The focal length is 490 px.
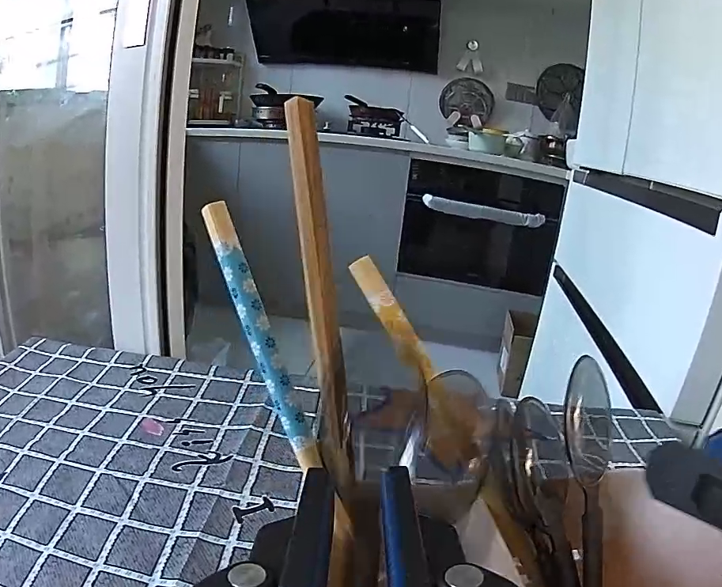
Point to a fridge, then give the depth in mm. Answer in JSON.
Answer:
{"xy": [672, 210], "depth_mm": 598}

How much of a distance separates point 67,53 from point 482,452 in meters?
0.579

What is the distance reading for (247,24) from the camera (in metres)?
2.140

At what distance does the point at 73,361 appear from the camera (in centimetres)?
46.6

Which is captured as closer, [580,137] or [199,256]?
[580,137]

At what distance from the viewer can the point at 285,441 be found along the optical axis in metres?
0.383

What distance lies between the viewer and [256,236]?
1973mm

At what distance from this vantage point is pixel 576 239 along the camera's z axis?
3.720ft

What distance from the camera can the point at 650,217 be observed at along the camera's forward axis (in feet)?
2.237

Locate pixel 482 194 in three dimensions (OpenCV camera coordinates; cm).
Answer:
(45.1, -37.8, 176.8)

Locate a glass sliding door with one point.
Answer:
(39, 171)

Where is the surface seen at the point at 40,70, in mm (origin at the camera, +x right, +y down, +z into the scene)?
(-380, -284, 452)

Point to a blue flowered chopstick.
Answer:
(253, 329)

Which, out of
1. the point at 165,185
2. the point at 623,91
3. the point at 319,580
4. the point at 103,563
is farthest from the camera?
the point at 623,91

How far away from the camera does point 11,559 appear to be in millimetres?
213

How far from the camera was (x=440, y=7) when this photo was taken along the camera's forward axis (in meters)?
1.846

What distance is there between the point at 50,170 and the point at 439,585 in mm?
646

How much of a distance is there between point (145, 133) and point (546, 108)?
6.823ft

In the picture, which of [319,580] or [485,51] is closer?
[319,580]

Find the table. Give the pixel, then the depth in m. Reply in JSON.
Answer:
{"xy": [39, 489], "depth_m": 0.279}

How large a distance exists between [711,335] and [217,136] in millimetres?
1860
